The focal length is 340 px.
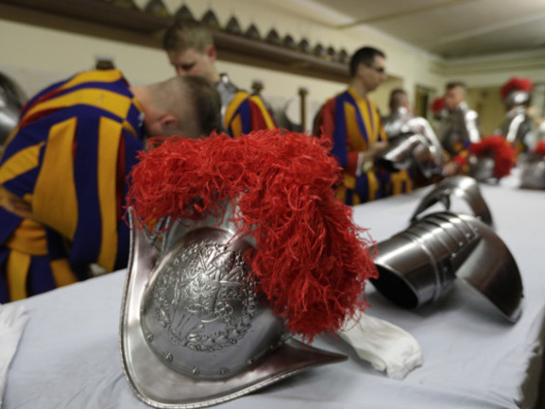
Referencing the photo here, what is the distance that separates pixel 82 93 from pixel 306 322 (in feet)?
2.81

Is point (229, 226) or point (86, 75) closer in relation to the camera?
point (229, 226)

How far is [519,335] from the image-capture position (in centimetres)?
62

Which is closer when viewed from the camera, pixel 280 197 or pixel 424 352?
pixel 280 197

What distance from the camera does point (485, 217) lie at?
1.22 m

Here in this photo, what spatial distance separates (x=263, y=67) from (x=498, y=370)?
134 inches

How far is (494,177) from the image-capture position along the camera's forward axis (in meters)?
2.34

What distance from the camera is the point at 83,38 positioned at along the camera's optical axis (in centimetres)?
224

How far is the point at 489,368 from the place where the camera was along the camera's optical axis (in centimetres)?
53

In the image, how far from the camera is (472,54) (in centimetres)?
670

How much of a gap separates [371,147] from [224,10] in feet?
6.40

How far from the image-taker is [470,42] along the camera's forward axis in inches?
225

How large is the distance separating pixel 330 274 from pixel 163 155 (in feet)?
1.04

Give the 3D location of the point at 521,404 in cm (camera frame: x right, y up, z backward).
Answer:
(35, -28, -48)

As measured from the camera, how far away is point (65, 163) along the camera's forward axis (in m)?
0.84

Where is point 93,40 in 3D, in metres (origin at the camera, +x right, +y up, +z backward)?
(-1.21, 1.11, -2.29)

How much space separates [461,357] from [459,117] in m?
3.30

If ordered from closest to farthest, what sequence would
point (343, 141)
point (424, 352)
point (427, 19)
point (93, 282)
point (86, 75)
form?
point (424, 352) → point (93, 282) → point (86, 75) → point (343, 141) → point (427, 19)

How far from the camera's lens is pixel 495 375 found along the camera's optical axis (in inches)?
20.3

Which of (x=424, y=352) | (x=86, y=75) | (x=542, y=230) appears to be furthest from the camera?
(x=542, y=230)

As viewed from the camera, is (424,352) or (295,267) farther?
(424,352)

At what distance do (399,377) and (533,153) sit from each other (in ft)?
7.39

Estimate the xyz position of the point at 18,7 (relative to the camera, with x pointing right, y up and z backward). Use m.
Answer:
(-1.47, 1.14, -1.95)
